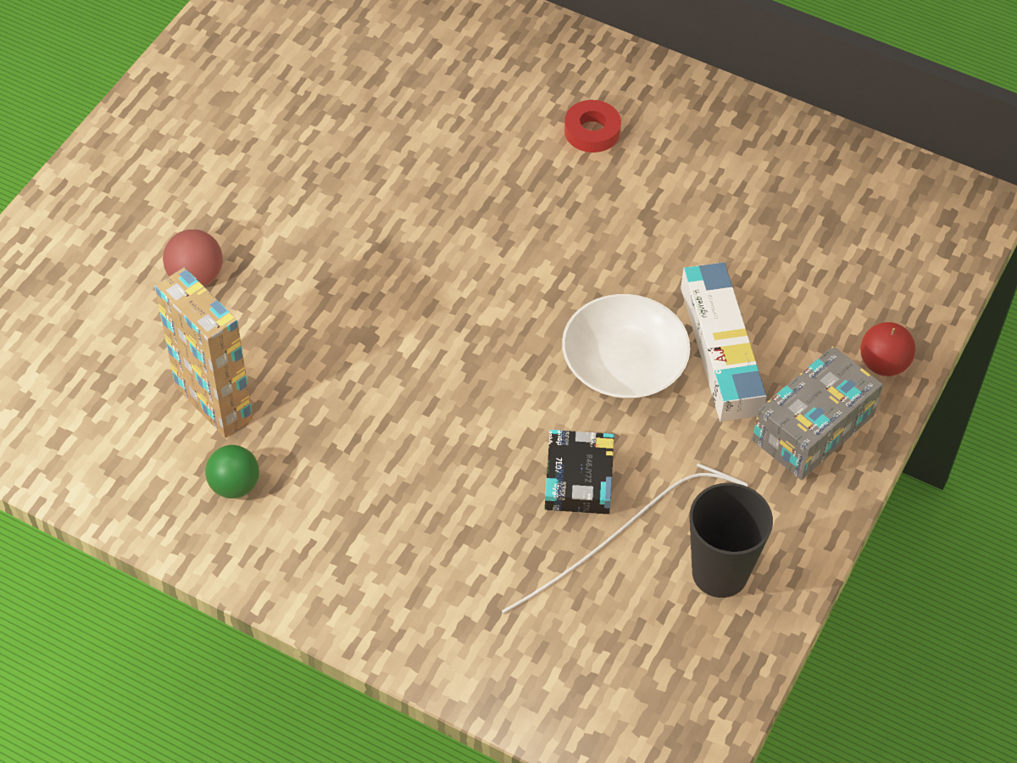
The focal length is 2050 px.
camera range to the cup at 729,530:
2.1 m.
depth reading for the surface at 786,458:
2.2 m.
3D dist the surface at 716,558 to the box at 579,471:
0.2 m.
